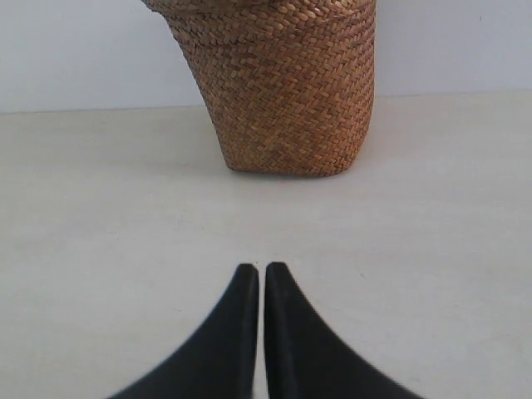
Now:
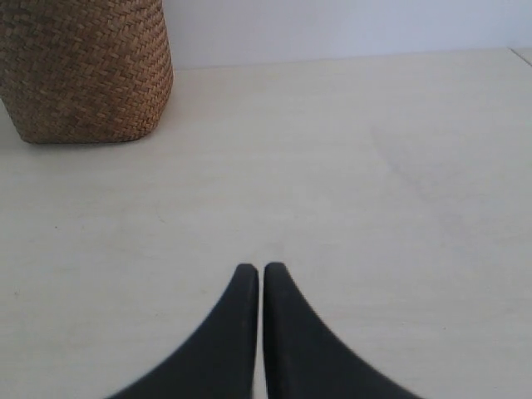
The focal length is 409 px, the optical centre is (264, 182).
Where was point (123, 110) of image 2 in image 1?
[324, 147]
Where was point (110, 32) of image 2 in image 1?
[325, 72]
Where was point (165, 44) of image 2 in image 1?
[372, 77]
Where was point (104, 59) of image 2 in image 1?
[314, 98]
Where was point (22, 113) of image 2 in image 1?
[232, 144]
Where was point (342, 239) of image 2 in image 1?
out of view
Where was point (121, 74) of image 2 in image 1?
[328, 112]
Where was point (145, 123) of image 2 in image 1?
[343, 160]
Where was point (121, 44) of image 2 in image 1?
[333, 83]
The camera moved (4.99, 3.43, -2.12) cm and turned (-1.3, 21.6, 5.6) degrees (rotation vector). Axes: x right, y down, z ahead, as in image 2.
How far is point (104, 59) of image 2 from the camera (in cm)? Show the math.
Same point in image 1: (314, 98)
Lens distortion: small
Without the rotation = (314, 98) rotated by (1.3, -21.6, -5.6) degrees = (148, 89)
Shift in x = 148 − 104 = 44 px
Pixels from centre = 148 − 264 = -116 px
Depth = (focal length × move right − pixels from centre × move ahead) / shift = (409 × 4.99 − (-116) × (-2.12)) / 44 = (2040.91 − 245.92) / 44 = 1794.99 / 44 = 40.8 cm
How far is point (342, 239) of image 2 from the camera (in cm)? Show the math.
Same point in image 1: out of view, so can't triangulate
Depth ≈ 34.3 cm
